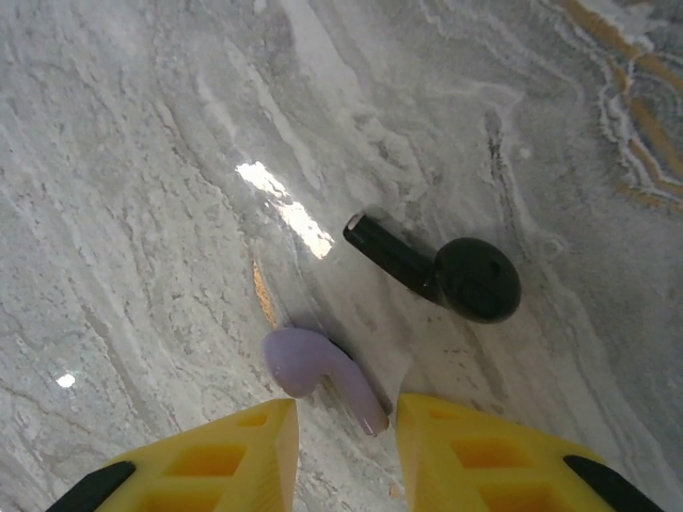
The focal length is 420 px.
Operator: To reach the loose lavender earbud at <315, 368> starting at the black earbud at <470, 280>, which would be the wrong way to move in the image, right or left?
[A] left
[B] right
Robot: B
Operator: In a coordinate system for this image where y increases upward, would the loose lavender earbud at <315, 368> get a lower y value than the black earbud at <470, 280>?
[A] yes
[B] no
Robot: A
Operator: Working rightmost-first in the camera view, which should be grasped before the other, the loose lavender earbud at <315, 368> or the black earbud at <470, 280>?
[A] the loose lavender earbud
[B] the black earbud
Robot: B
